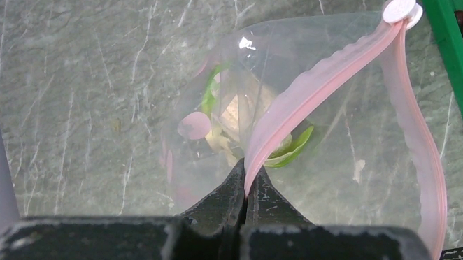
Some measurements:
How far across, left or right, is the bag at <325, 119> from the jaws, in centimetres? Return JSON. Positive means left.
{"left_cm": -8.5}

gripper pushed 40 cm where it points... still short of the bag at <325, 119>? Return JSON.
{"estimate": false}

